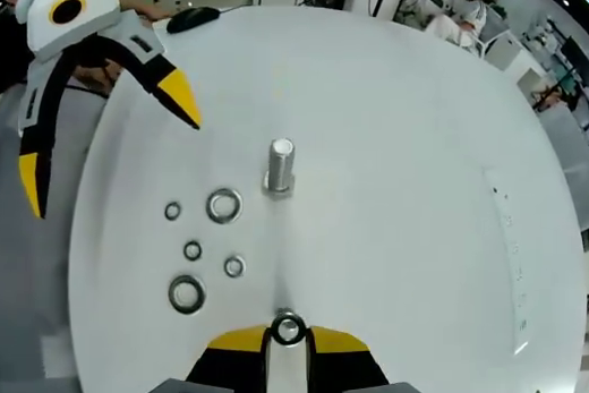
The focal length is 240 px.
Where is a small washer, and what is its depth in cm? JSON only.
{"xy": [223, 194], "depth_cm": 22.7}
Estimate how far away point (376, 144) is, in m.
0.257
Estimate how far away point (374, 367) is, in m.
0.067
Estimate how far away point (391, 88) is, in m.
0.294
